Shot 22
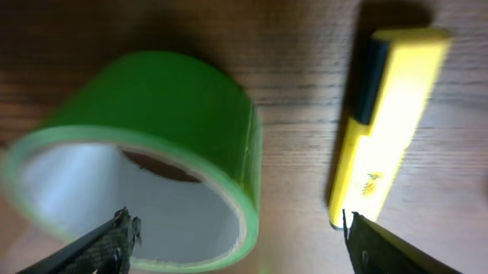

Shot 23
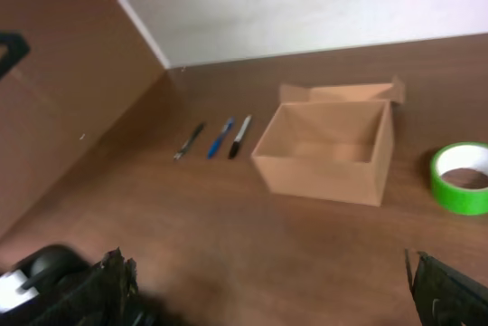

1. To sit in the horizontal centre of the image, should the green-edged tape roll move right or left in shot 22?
Right.
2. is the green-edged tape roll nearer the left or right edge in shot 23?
Right.
